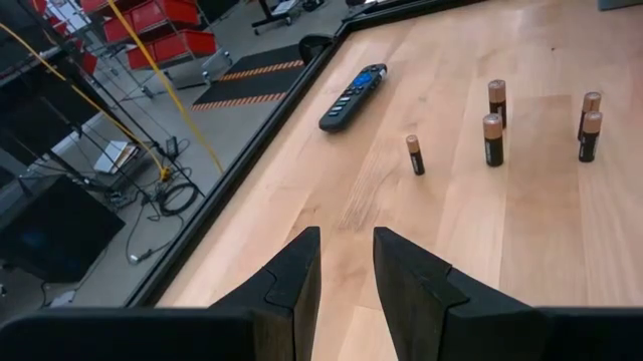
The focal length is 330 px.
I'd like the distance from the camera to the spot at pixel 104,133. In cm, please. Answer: 305.2 centimeters
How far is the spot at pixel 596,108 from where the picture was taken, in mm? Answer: 240 millimeters
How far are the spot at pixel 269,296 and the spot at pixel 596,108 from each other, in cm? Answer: 28.9 centimeters
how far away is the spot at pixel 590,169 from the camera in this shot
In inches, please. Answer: 9.7 inches
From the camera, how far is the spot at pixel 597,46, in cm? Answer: 33.9 centimeters
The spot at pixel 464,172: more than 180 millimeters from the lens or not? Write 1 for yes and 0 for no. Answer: 1
